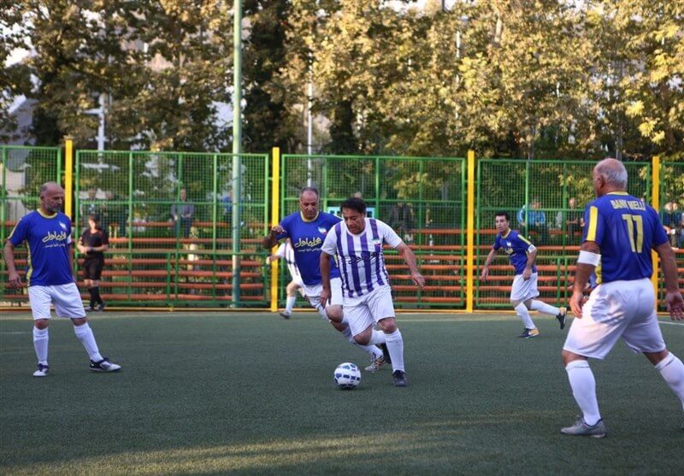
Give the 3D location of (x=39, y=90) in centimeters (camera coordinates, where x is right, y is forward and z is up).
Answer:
(-848, 3030, 415)

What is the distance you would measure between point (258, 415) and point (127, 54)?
945 inches

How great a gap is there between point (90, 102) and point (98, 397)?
2112 centimetres

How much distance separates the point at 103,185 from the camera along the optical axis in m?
22.6

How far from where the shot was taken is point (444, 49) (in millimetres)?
27844

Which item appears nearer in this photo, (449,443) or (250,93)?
(449,443)

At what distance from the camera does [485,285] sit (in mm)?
23109

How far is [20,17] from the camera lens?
28688 millimetres

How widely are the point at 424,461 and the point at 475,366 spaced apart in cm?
555

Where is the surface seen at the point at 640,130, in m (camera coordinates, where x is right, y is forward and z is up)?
(7.37, 26.64, 2.66)

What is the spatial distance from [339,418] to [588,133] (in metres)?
20.9

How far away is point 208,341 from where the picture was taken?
15.4 metres

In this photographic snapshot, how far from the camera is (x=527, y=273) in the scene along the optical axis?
16547 millimetres

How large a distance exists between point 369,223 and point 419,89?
17832 mm

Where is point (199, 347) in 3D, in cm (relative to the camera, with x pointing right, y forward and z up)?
(-190, 1439, -146)

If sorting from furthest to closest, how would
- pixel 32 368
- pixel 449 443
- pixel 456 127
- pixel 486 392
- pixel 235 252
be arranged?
pixel 456 127, pixel 235 252, pixel 32 368, pixel 486 392, pixel 449 443

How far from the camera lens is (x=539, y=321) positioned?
20172 millimetres

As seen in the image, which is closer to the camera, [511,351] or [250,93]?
[511,351]

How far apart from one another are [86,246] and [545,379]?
1314 centimetres

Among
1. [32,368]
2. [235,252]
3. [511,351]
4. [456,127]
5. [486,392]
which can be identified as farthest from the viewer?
[456,127]

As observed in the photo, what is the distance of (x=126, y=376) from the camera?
1105 centimetres

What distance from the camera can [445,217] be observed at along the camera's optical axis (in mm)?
23172

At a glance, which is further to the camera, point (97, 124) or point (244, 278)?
point (97, 124)
